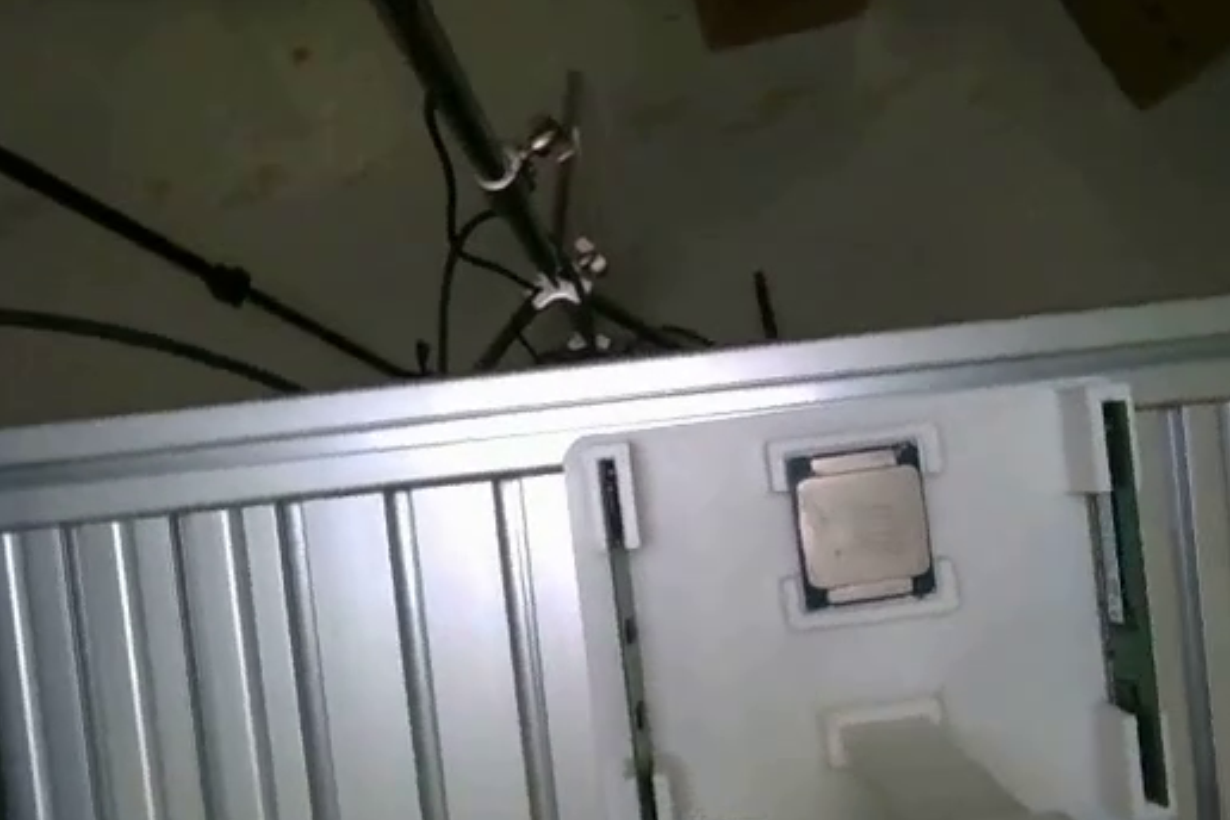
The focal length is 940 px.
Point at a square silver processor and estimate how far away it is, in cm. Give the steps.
Pixel: (861, 501)
Edges: (853, 454), (871, 598)
Apparent size = √((871 − 853)² + (598 − 454)²) = 145 px
Physical size ≈ 4.9 cm
Depth = focal length × physical size / apparent size = 940 × 4.9 / 145 = 31.8 cm
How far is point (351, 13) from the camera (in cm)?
118.3
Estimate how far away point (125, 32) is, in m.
1.184
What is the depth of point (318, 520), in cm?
33.3
